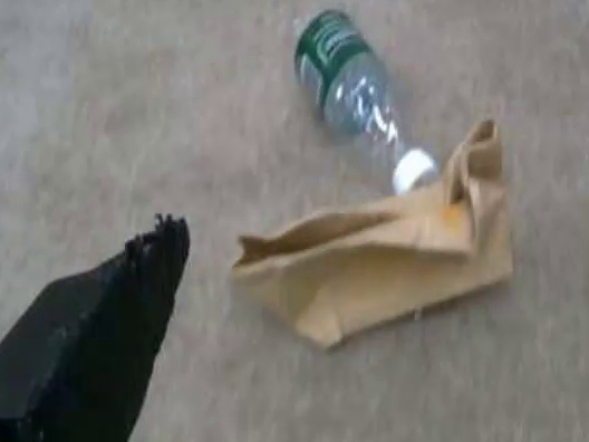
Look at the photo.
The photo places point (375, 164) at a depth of 43.5 centimeters.
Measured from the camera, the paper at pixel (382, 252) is 32.8 centimeters away.
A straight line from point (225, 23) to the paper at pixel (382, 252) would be 32.5 centimeters long.
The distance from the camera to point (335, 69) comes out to 41.7 centimeters.
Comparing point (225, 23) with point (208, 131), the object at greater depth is point (225, 23).
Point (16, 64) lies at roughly 60.8 centimeters from the camera.
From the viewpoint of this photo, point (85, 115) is 54.1 centimeters away.
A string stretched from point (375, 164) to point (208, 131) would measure 15.5 centimeters.
